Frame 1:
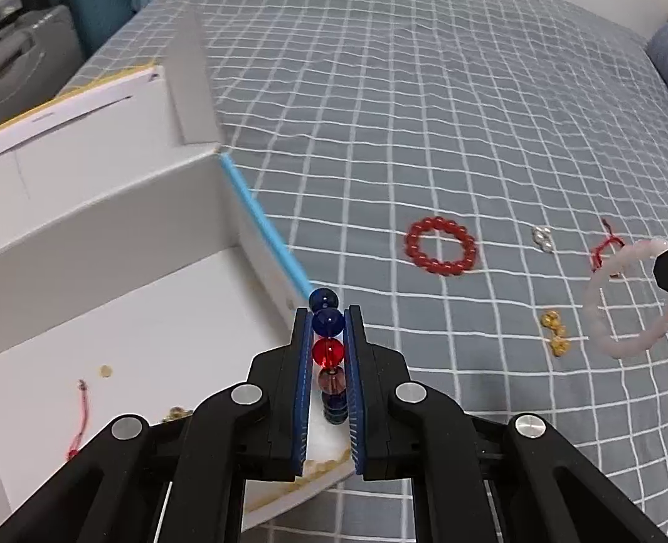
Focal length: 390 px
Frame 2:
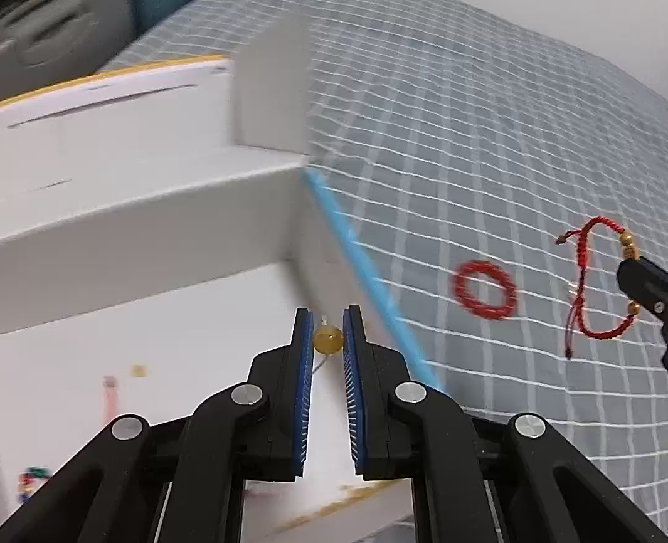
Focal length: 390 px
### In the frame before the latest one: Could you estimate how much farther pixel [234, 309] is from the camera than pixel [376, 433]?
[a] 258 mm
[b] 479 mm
[a]

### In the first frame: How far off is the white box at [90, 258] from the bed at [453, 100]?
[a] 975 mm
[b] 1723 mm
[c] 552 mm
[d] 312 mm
[c]

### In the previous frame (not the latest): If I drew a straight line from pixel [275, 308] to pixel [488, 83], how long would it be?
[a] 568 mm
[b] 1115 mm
[a]

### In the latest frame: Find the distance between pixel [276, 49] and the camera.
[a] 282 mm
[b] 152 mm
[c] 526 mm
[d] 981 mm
[a]

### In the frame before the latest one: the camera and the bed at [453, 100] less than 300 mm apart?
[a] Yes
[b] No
[b]

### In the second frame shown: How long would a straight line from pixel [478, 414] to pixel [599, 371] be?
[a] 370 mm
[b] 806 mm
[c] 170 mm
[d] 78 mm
[c]

